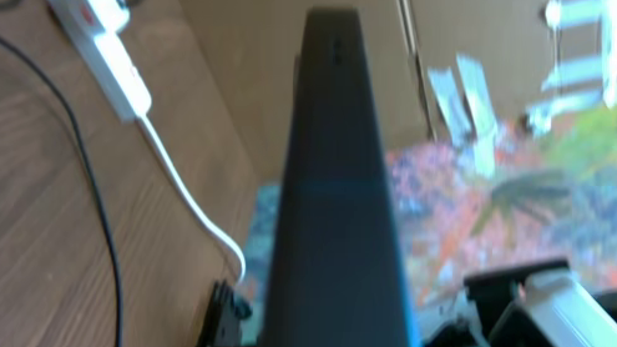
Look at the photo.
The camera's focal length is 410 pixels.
The scene depth at point (428, 156) is 100cm.
Point (281, 40) is at a depth of 87cm.
Looking through the camera, point (207, 327) is about 57cm away.
The depth of point (420, 220) is 109cm.
Going straight from point (428, 156) to point (531, 156) covers 27cm.
